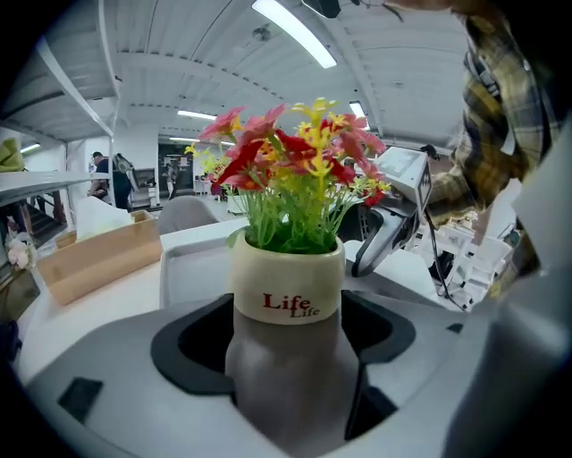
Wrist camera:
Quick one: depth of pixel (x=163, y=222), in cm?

63.5 cm

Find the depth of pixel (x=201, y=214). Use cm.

79.8 cm

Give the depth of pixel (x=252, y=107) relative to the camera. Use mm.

2924 mm

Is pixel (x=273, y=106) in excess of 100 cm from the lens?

Yes

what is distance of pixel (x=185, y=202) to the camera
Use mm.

735 mm

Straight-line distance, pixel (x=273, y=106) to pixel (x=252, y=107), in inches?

24.5 in

